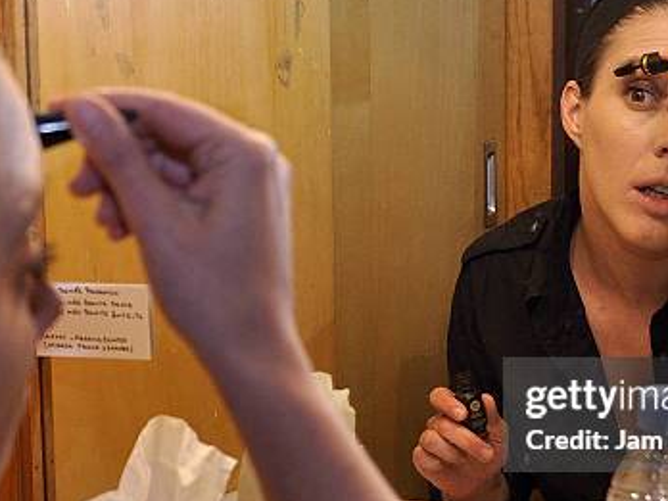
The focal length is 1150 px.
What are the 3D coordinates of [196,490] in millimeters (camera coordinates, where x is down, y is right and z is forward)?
(192, -110, 923)

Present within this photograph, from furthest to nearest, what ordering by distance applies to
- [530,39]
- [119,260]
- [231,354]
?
[530,39] > [119,260] > [231,354]

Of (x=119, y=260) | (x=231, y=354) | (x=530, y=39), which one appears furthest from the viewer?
(x=530, y=39)

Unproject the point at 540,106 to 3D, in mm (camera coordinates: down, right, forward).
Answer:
(-163, 233, 1296)

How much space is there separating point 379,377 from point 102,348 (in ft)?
1.01

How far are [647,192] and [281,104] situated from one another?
0.41m

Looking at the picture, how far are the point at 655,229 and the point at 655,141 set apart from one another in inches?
3.7

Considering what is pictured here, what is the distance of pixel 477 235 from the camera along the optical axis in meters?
1.29

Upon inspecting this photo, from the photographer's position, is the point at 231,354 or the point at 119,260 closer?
the point at 231,354

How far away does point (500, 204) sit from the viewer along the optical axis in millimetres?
1316

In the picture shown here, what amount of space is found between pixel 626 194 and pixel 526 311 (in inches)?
6.2

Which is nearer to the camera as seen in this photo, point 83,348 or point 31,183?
point 31,183

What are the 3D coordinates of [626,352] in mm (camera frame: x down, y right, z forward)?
(94, 272, 1055)

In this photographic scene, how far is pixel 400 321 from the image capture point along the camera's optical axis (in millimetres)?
1334

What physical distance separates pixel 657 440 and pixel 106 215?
1.74 feet

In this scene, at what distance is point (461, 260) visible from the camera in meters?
1.27

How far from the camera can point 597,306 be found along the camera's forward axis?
1.14 m

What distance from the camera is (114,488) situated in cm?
103

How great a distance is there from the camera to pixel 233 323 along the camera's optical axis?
0.47 metres

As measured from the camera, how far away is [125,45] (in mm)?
1142

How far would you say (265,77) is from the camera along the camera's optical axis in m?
1.24

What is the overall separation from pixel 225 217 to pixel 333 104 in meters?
0.88

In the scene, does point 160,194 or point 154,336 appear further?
point 154,336
